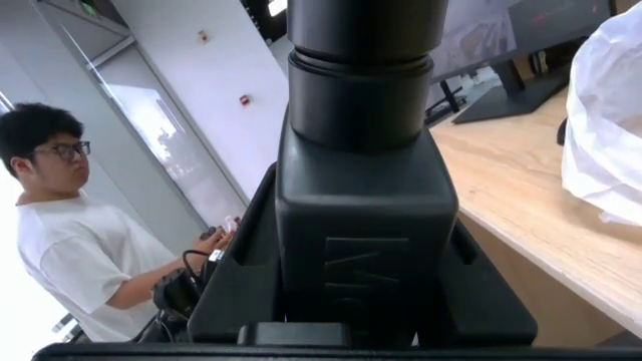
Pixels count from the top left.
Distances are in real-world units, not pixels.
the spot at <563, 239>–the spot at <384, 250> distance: 16 in
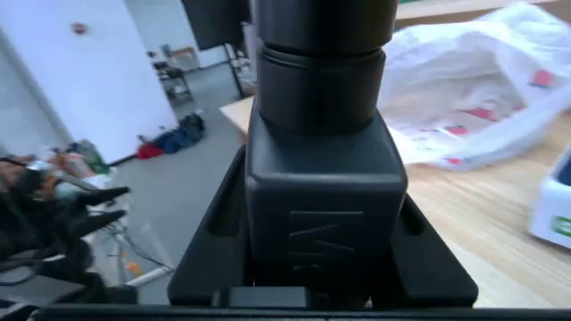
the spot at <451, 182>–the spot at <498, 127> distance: 4 in
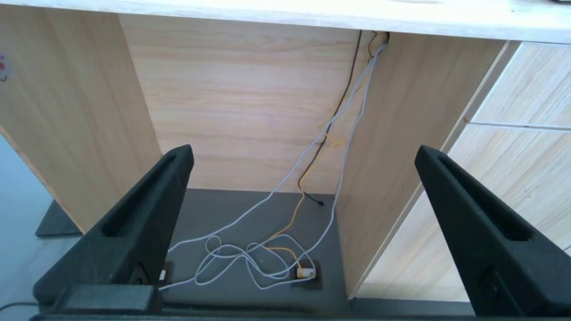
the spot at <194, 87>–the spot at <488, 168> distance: 33 in
